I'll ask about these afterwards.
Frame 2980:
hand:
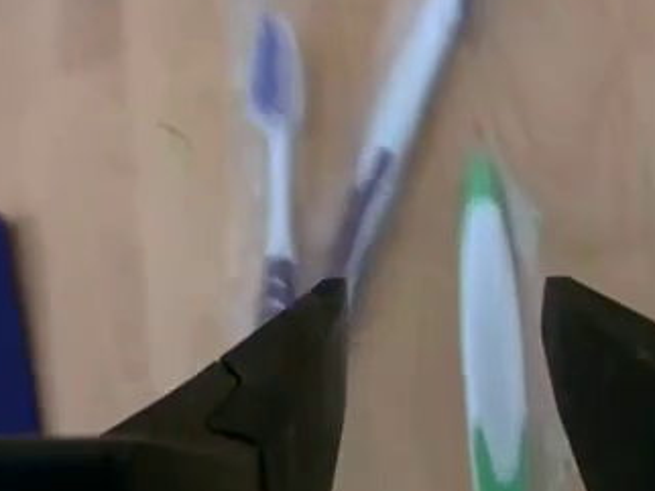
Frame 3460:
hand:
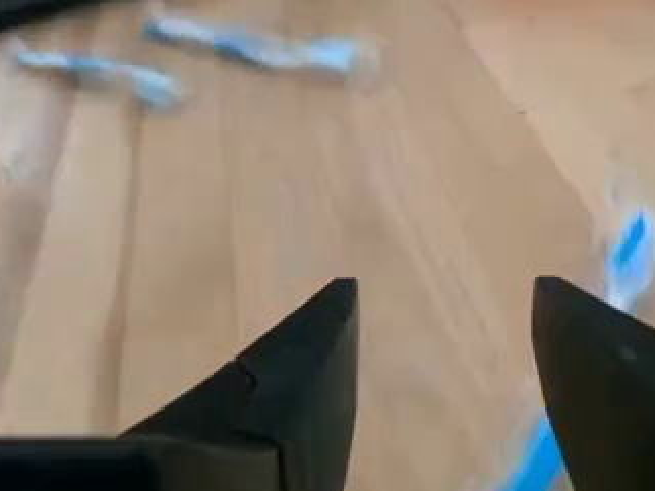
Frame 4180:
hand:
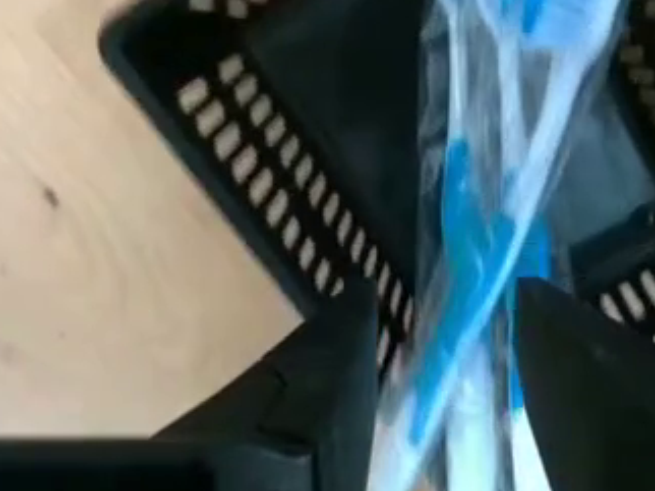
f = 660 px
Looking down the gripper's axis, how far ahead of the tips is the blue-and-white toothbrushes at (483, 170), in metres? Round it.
0.05 m

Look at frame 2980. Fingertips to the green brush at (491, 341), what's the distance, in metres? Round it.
0.05 m

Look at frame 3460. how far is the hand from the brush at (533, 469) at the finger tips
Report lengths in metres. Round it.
0.10 m

